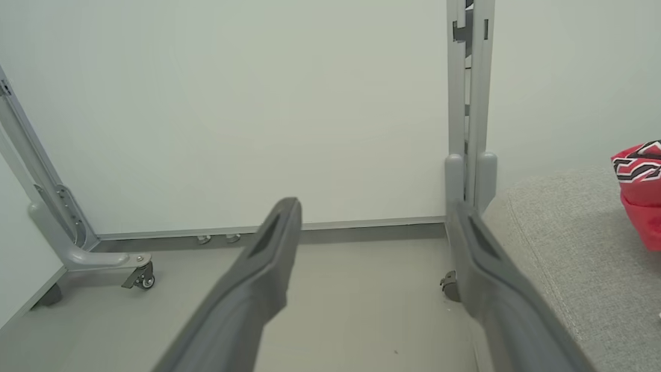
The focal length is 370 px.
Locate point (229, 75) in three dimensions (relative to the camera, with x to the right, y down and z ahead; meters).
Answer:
(-0.203, -0.225, 0.756)

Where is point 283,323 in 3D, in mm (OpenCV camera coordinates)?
(-93, 278, 751)

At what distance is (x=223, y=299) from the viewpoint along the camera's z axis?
0.080 meters

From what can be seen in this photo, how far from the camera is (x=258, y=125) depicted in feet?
2.628

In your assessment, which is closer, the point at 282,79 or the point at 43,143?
the point at 282,79

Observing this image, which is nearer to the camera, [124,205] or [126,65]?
[126,65]

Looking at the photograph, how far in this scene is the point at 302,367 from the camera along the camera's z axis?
663 millimetres

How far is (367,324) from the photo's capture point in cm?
71.2

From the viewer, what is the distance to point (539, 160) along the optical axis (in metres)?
0.741

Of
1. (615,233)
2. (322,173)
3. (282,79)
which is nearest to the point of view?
(615,233)

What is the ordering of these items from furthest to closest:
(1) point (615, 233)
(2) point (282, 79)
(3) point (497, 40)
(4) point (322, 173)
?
(4) point (322, 173), (2) point (282, 79), (3) point (497, 40), (1) point (615, 233)

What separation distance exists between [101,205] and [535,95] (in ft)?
3.455

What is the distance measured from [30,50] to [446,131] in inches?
35.04

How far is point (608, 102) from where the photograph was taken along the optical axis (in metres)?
0.660

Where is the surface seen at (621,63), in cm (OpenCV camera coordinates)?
(53.8, -22.6, 62.3)

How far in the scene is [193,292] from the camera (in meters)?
0.883

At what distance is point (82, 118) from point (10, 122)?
0.157 metres

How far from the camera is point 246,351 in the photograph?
7.6 centimetres

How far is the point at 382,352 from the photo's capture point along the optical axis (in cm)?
65.5

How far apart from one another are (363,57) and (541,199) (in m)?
0.433

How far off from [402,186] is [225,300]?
766mm

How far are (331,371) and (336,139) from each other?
1.472ft

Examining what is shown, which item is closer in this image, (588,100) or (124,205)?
(588,100)
